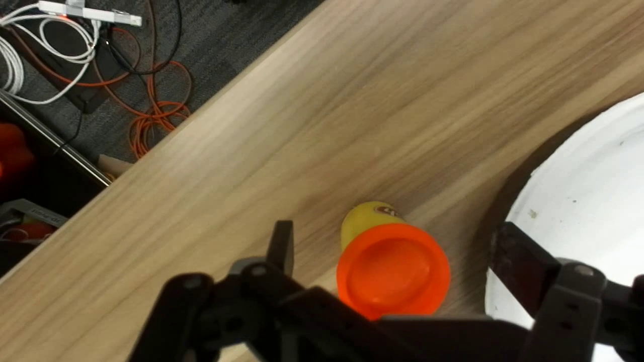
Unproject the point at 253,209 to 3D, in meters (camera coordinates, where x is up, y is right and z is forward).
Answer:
(-0.015, -0.040, 0.209)

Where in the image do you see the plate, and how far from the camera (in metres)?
[598, 201], 0.216 metres

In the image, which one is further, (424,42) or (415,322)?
(424,42)

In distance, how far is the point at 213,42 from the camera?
1149mm

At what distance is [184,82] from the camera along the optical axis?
3.876 feet

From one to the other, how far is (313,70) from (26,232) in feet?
4.006

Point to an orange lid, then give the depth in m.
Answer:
(392,272), 0.167 m

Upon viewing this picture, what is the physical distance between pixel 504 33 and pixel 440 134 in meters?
0.058

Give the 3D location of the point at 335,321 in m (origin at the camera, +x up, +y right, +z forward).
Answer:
(-0.032, 0.003, 0.086)

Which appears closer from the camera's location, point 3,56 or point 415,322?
point 415,322

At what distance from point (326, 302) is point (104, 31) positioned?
133.3 centimetres

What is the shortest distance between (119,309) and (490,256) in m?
0.211

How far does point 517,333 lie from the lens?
90 mm

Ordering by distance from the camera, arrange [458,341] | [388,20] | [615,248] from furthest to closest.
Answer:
[615,248] > [388,20] > [458,341]

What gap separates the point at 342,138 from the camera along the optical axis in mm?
199

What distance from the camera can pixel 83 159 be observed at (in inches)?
46.15

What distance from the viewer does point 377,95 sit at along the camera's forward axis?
7.62 inches

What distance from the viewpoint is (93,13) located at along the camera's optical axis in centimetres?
110.0

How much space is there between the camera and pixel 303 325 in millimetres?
86
